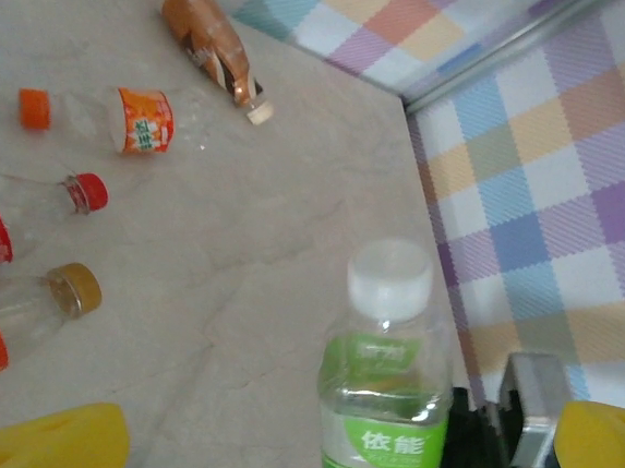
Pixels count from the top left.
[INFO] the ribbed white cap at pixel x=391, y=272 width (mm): 31
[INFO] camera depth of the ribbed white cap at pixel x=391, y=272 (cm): 15.5
